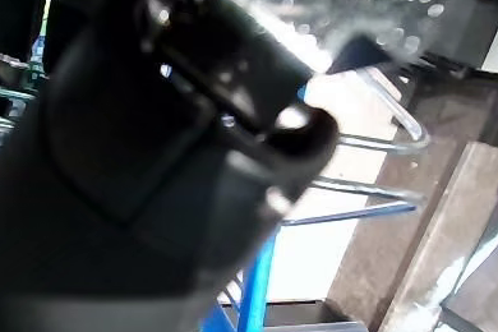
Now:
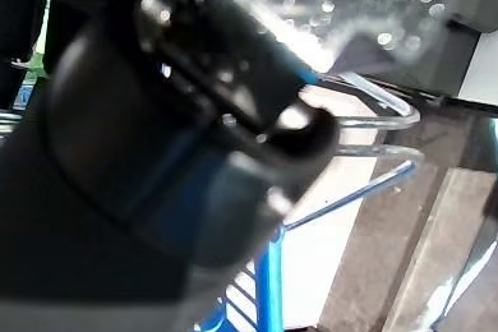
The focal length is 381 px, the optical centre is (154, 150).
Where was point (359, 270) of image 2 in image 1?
[370, 244]
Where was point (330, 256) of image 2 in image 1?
[341, 230]
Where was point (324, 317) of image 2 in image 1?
[333, 291]
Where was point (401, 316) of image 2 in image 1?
[411, 289]
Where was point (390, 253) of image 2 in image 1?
[403, 227]
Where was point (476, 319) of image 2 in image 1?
[487, 297]
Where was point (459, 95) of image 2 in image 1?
[482, 67]
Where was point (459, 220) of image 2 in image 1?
[474, 196]
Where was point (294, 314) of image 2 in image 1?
[303, 286]
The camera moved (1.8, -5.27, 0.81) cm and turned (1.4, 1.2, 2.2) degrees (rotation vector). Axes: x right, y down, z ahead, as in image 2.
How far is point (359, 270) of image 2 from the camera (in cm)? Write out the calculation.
In image 1: (370, 244)
Lens distortion: small
Without the rotation = (370, 244) rotated by (-1.4, -1.2, -2.2) degrees = (364, 245)
Parallax in y = 245 - 270 = -25 px
Pixels from centre = 245 - 150 = 95 px
Depth = (focal length * move down - pixels from centre * move ahead) / parallax = (381 * (-5.27) - 95 * 0.81) / (-25) = (-2007.87 - 76.95) / (-25) = -2084.82 / (-25) = 83.4 cm
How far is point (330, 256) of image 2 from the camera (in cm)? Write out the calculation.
In image 1: (341, 230)
Lens distortion: small
Without the rotation = (341, 230) rotated by (-1.4, -1.2, -2.2) degrees = (335, 232)
Parallax in y = 232 - 256 = -24 px
Pixels from centre = 232 - 150 = 82 px
Depth = (focal length * move down - pixels from centre * move ahead) / parallax = (381 * (-5.27) - 82 * 0.81) / (-24) = (-2007.87 - 66.42) / (-24) = -2074.29 / (-24) = 86.4 cm
